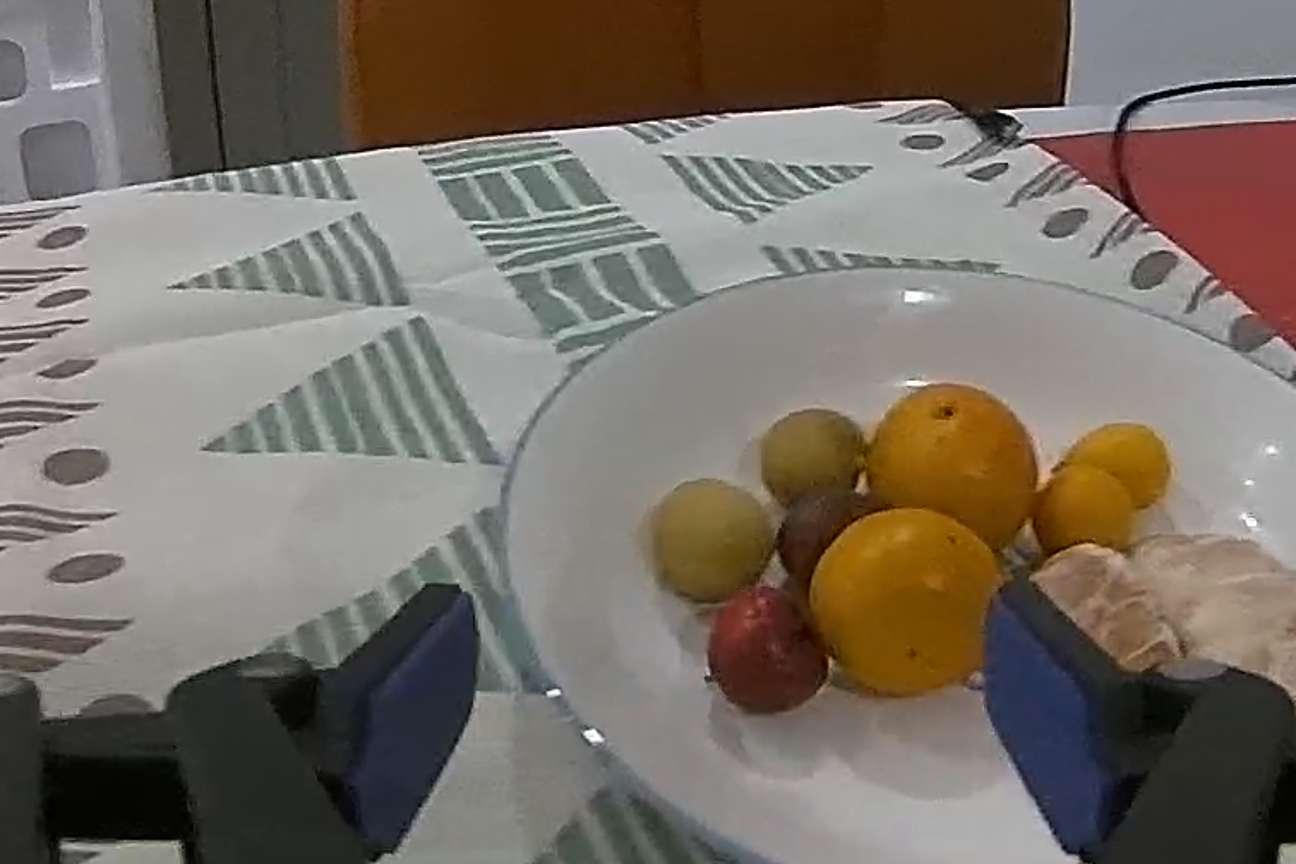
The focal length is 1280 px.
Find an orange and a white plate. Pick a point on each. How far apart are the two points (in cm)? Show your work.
Orange: pixel (904, 588), depth ≈ 24.6 cm
White plate: pixel (895, 806), depth ≈ 23.3 cm
Gap in the image plane ≈ 4.1 cm
Depth gap = 24.6 - 23.3 = 1.3 cm
Straight-line distance = sqrt(gap in the image plane^2 + depth gap^2) = sqrt(4.1^2 + 1.3^2) = 4.3 cm
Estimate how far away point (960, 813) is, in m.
0.233
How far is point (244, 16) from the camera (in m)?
1.543
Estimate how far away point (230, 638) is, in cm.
25.5
